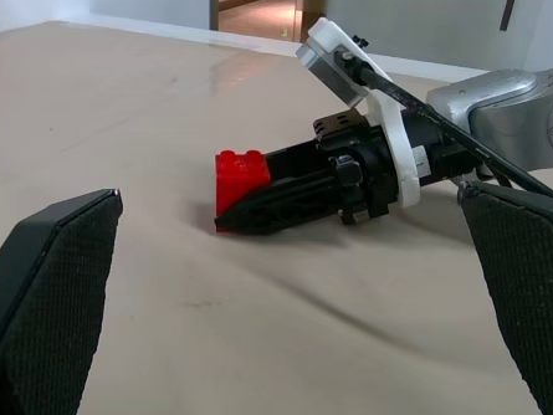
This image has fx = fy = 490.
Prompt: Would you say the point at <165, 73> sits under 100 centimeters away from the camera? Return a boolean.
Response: true

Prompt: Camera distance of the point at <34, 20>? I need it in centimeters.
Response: That's 70.0 centimeters.

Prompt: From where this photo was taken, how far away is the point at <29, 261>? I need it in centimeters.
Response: The camera is 6.8 centimeters from the point at <29, 261>.

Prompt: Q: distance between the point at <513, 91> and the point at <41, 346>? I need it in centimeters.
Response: Roughly 27.0 centimeters.

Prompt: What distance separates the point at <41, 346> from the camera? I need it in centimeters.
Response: About 6.6 centimeters from the camera.

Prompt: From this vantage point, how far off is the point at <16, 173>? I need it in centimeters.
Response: Somewhere near 32.1 centimeters.

